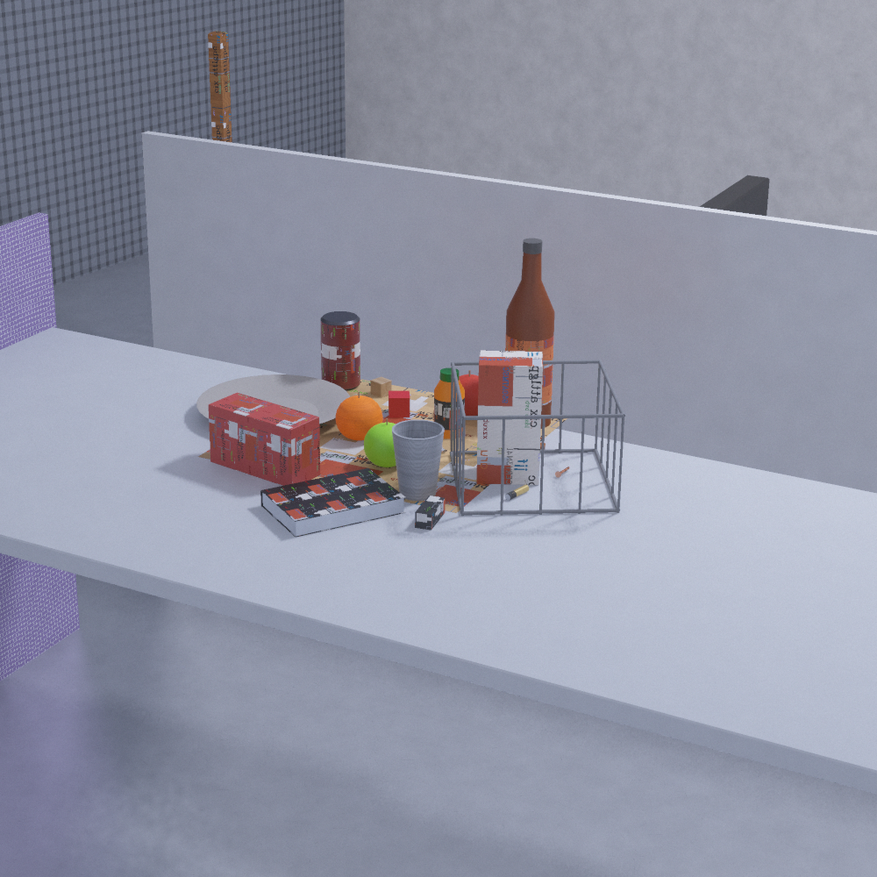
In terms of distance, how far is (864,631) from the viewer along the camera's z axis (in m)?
2.219

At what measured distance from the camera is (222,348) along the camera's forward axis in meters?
3.515

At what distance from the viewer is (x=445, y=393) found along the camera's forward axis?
2.759 m

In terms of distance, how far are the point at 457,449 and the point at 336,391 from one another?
38.2 cm

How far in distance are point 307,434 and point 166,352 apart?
2.085 feet

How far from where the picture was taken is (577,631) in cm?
221.3

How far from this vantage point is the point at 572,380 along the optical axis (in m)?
3.164

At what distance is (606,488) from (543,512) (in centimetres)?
13.8

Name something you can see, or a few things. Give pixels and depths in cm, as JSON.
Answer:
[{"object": "box", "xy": [264, 439], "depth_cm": 260.7}, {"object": "cube", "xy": [381, 387], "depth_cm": 293.9}]

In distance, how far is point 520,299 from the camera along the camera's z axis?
2.757 metres

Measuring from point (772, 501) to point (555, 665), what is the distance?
592 millimetres

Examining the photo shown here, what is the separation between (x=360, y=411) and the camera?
2.738 metres

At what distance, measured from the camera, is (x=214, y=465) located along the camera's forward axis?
268.3 cm

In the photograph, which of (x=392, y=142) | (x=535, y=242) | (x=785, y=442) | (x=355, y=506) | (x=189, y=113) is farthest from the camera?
(x=392, y=142)

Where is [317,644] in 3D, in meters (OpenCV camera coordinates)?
(-0.236, 0.402, 3.469)

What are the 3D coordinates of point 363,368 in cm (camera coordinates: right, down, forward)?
(-14.2, -13.2, 337.0)

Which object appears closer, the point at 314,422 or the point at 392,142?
the point at 314,422
